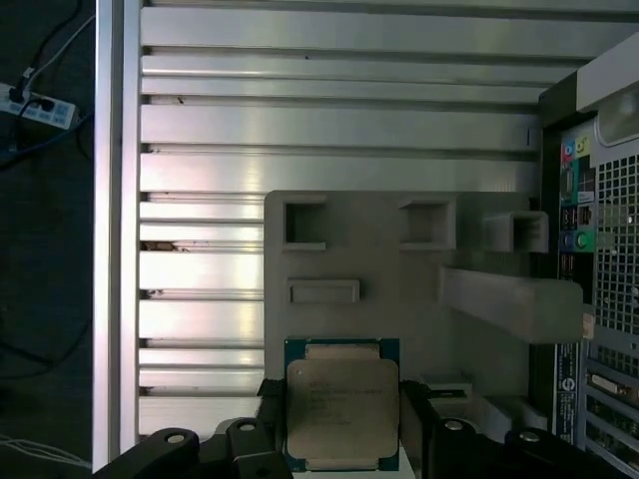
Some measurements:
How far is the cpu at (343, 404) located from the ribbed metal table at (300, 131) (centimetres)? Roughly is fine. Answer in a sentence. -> Going straight from the cpu at (343, 404) to the ribbed metal table at (300, 131) covers 23 centimeters.
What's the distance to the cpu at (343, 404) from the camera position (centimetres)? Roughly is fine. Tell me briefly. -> The cpu at (343, 404) is at a depth of 14 centimeters.
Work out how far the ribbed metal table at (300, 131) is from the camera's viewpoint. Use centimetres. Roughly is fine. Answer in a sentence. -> The z-distance from the camera to the ribbed metal table at (300, 131) is 32 centimeters.
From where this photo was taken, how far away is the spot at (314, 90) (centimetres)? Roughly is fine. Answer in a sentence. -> The distance between the lens and the spot at (314, 90) is 32 centimeters.
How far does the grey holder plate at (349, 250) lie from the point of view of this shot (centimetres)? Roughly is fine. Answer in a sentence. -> Measured from the camera, the grey holder plate at (349, 250) is 32 centimeters away.
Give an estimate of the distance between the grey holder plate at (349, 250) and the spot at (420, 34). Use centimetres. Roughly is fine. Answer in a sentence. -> The spot at (420, 34) lies at a distance from the grey holder plate at (349, 250) of about 19 centimeters.
